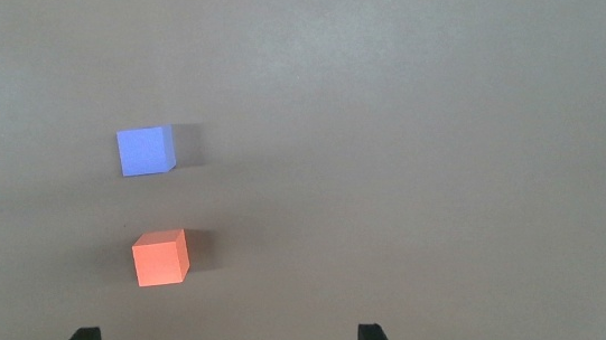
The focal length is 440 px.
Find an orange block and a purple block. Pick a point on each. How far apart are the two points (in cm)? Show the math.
Orange block: at (160, 257), depth ≈ 59.7 cm
Purple block: at (145, 150), depth ≈ 56.5 cm
Offset across the image ≈ 14.7 cm
Depth offset = 59.7 - 56.5 = 3.2 cm
Total distance = sqrt(offset across the image^2 + depth offset^2) = sqrt(14.7^2 + 3.2^2) = 15.0 cm
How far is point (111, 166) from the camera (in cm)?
63.5
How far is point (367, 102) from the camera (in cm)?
61.0
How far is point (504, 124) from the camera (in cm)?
61.2
